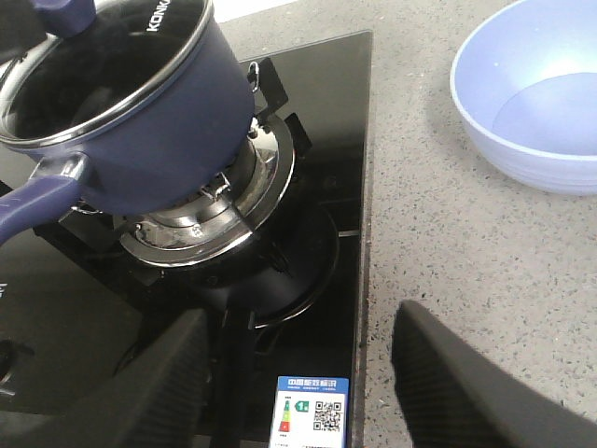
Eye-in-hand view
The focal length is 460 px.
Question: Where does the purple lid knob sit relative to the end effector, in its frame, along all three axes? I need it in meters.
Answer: left: 0.139 / up: 0.084 / forward: 0.203

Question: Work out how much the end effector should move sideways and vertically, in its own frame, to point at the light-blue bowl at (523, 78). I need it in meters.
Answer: right: 0.162 / up: 0.046

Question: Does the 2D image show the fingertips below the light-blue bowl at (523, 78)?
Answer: yes

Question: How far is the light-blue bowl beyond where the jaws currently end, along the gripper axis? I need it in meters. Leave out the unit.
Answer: 0.244

